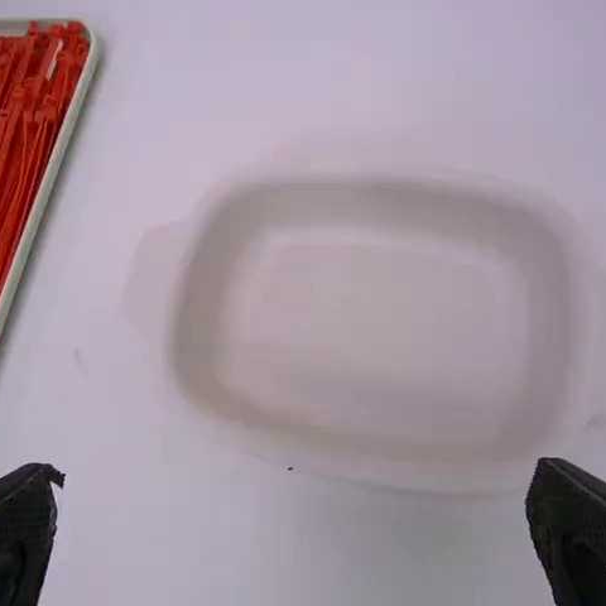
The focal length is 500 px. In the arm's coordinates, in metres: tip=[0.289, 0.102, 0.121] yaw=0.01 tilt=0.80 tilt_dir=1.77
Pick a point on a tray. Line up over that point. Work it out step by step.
Tray: pixel (28, 234)
Spot straight below the gripper: (353, 482)
Offset right in the image ≈ -0.200 m
Offset up in the image ≈ 0.149 m
Image right, in the arm's axes = (cos(yaw), sin(yaw)) = (cos(0.01), sin(0.01)) = (1.000, 0.010)
Image up, in the arm's axes = (-sin(yaw), cos(yaw)) = (-0.010, 1.000)
Move = offset right × image right + offset up × image up = -0.200 × (1.000, 0.010) + 0.149 × (-0.010, 1.000) = (-0.201, 0.147) m
Target = tip + move = (0.289, 0.102) + (-0.201, 0.147) = (0.088, 0.249) m
Distance to move = √((-0.201)² + 0.147²) = 0.249 m
Lined up before the move (within 0.02 m)? 0.249 ≥ 0.02, so no
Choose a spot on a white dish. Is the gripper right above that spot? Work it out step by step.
White dish: pixel (379, 316)
Spot straight below the gripper: (353, 482)
Offset right in the image ≈ 0.015 m
Offset up in the image ≈ 0.083 m
Image right, in the arm's axes = (cos(yaw), sin(yaw)) = (cos(0.01), sin(0.01)) = (1.000, 0.010)
Image up, in the arm's axes = (-sin(yaw), cos(yaw)) = (-0.010, 1.000)
Move = offset right × image right + offset up × image up = 0.015 × (1.000, 0.010) + 0.083 × (-0.010, 1.000) = (0.014, 0.083) m
Target = tip + move = (0.289, 0.102) + (0.014, 0.083) = (0.303, 0.185) m
Distance to move = √(0.014² + 0.083²) = 0.084 m
Lined up (within 0.02 m)? 0.084 ≥ 0.02, so no
